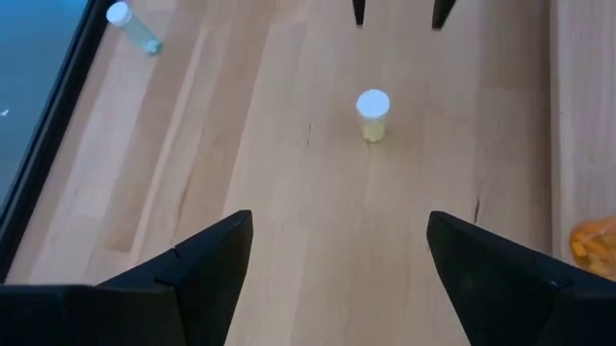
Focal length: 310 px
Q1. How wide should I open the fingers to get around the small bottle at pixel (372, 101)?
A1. approx. 0.021 m

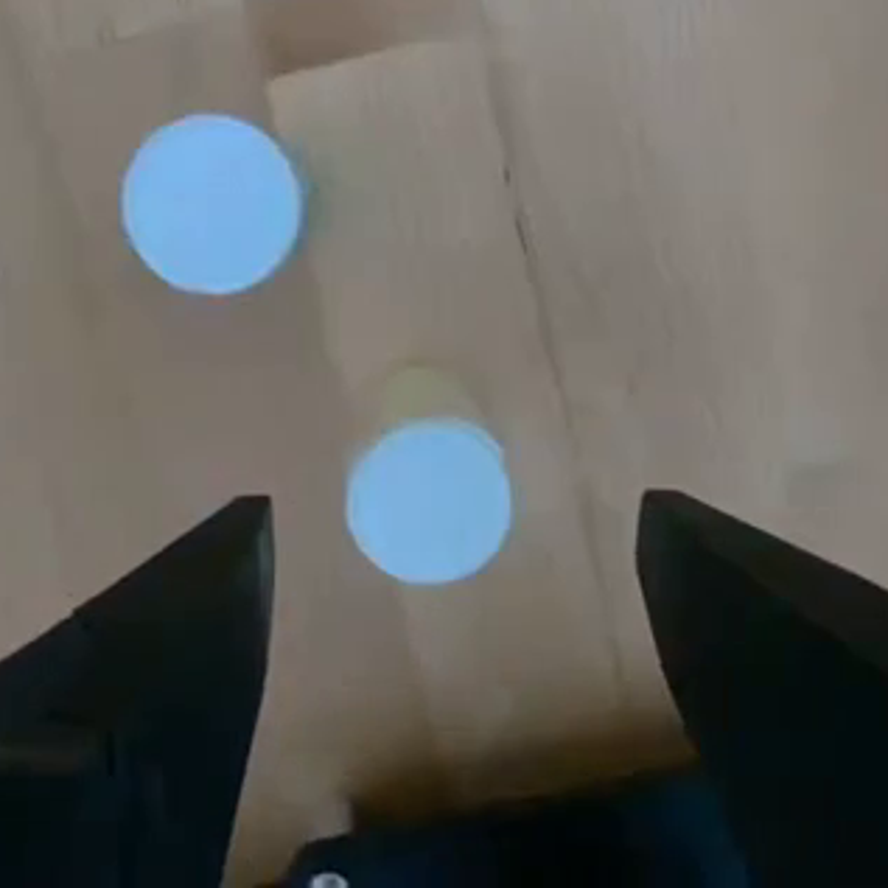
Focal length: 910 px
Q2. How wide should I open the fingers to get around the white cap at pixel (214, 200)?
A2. approx. 0.026 m

